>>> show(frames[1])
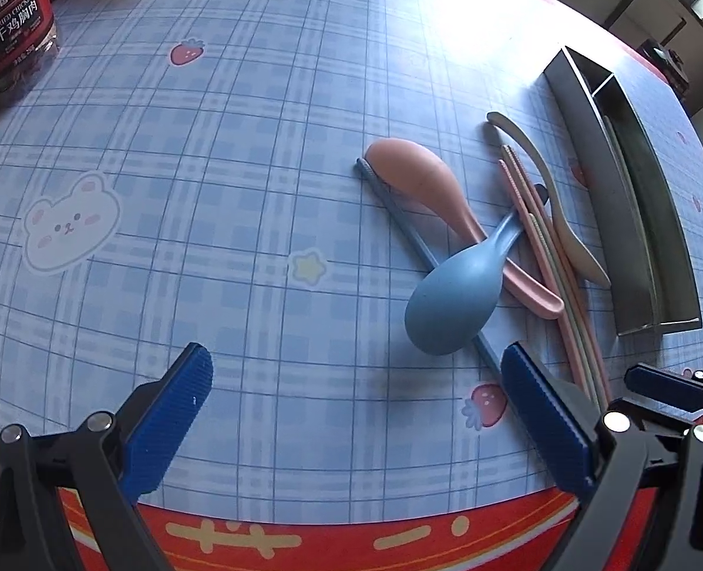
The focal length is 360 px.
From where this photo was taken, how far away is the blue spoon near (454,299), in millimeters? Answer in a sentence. Measured from the camera, the blue spoon near (454,299) is 153 mm away.
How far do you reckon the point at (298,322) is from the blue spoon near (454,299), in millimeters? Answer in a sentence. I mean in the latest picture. From the point at (298,322) to the blue spoon near (454,299) it is 71 mm.
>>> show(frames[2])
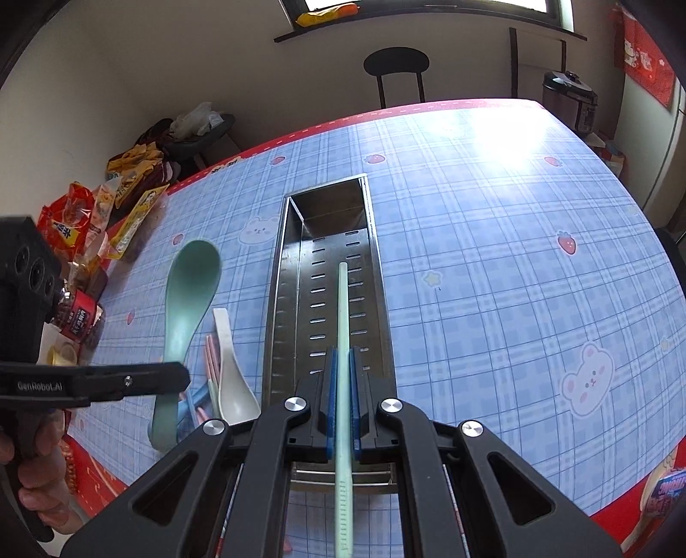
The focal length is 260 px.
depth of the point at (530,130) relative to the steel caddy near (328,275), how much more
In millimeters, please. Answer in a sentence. The point at (530,130) sits deeper in the scene than the steel caddy near (328,275), by 39 mm.
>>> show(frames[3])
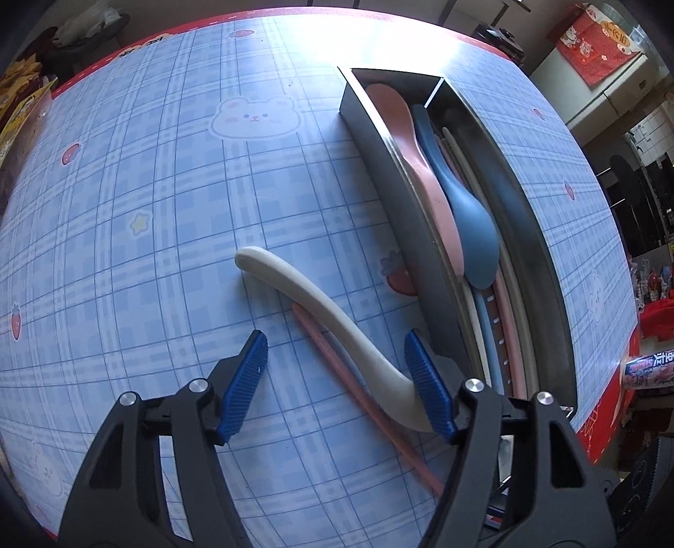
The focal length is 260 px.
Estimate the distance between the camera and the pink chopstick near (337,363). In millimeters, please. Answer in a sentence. The range from the camera to the pink chopstick near (337,363) is 119 mm.
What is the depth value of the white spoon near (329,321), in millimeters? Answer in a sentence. The estimated depth of the white spoon near (329,321) from the camera is 113 mm.
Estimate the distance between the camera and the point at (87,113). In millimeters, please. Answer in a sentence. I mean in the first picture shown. The estimated depth of the point at (87,113) from the camera is 164 mm.
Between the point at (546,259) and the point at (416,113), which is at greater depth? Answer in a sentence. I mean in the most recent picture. Of the point at (546,259) and the point at (416,113), the more distant from the viewpoint is the point at (416,113).
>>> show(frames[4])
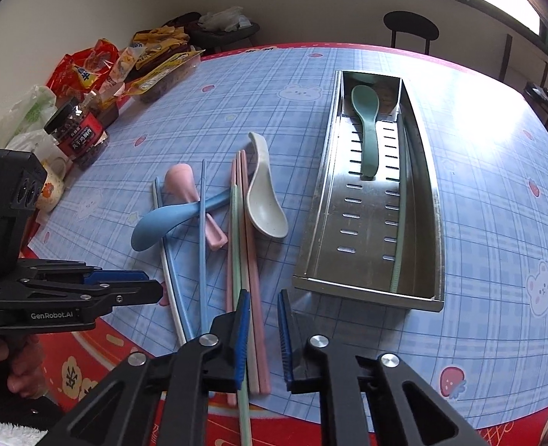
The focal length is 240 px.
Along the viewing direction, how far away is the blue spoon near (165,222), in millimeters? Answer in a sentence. The blue spoon near (165,222) appears at a camera distance of 198 mm.
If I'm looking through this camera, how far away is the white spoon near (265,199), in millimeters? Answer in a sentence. From the lens, the white spoon near (265,199) is about 207 mm away.
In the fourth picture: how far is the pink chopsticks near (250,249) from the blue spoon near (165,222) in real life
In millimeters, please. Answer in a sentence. The distance of the blue spoon near (165,222) from the pink chopsticks near (250,249) is about 85 mm.
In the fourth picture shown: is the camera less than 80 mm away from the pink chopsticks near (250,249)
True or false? false
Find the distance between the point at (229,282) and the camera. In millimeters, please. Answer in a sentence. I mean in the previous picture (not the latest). The photo places the point at (229,282) at a depth of 120 mm.
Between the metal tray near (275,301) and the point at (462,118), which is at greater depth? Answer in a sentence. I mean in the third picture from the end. Ranking the metal tray near (275,301) and the point at (462,118) by depth, the farther comes out as the point at (462,118).
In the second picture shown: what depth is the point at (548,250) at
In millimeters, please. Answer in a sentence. From where the picture was taken, the point at (548,250) is about 203 mm away.
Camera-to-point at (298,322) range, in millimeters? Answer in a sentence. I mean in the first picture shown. The camera depth at the point at (298,322) is 167 mm.
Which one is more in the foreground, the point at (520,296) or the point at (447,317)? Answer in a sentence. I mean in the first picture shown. Between the point at (520,296) and the point at (447,317), the one more in the foreground is the point at (447,317).
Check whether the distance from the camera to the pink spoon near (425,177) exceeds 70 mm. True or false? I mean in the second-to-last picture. true
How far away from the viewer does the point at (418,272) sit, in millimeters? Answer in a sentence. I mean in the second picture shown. Relative to the camera, the point at (418,272) sits at a depth of 235 mm.
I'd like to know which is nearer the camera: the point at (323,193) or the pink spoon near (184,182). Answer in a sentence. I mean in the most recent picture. Comparing the point at (323,193) with the pink spoon near (184,182), the nearer to the camera is the point at (323,193).
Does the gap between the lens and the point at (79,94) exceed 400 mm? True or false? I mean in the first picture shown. false
